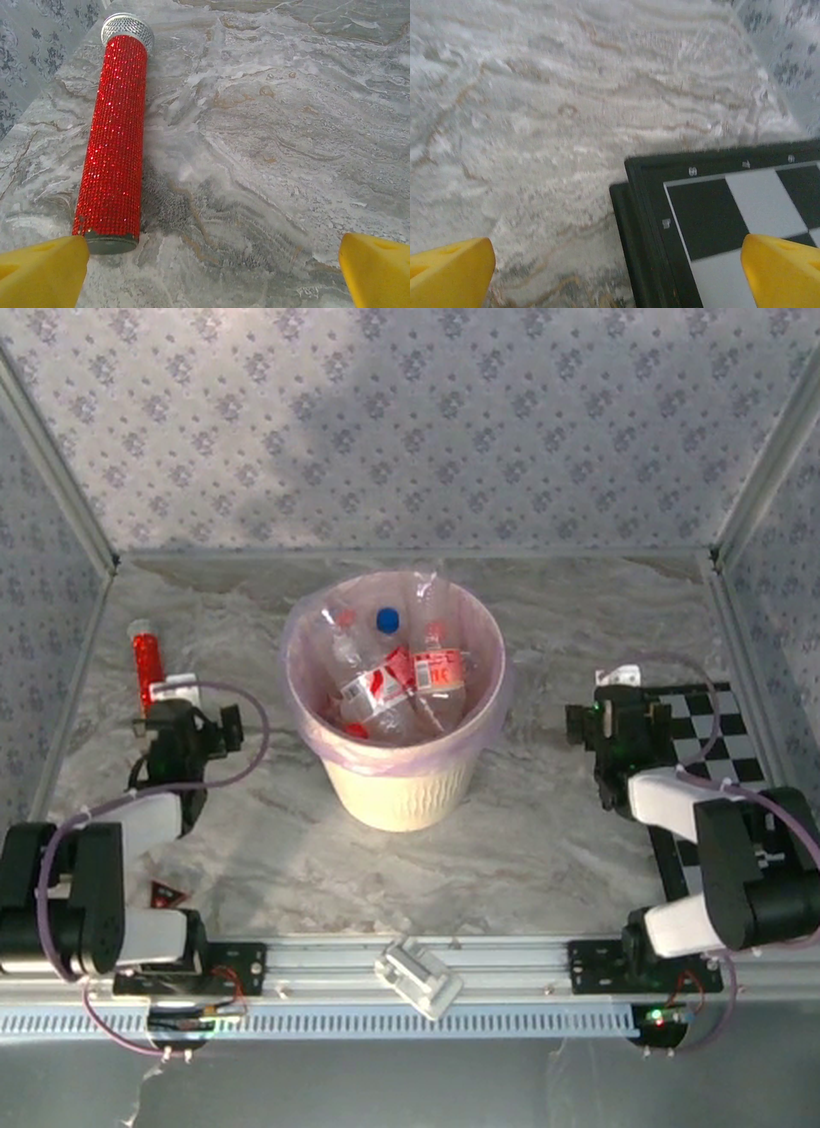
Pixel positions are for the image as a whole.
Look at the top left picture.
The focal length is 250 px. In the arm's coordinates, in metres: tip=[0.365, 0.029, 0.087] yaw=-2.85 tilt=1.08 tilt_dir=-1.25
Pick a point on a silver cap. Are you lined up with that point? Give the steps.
Silver cap: pixel (128, 25)
Where the gripper would land if it went straight down: (220, 282)
Gap right in the image ≈ -0.079 m
Gap up in the image ≈ 0.213 m
Image right, in the arm's axes = (cos(yaw), sin(yaw)) = (cos(-2.85), sin(-2.85)) = (-0.958, -0.287)
Image up, in the arm's axes = (-sin(yaw), cos(yaw)) = (0.287, -0.958)
Move = gap right × image right + gap up × image up = -0.079 × (-0.958, -0.287) + 0.213 × (0.287, -0.958) = (0.137, -0.181) m
Goal = tip + move = (0.365, 0.029) + (0.137, -0.181) = (0.502, -0.152) m
Length of the move = √(0.137² + (-0.181)²) = 0.227 m
Lined up (within 0.02 m)? 0.227 ≥ 0.02, so no
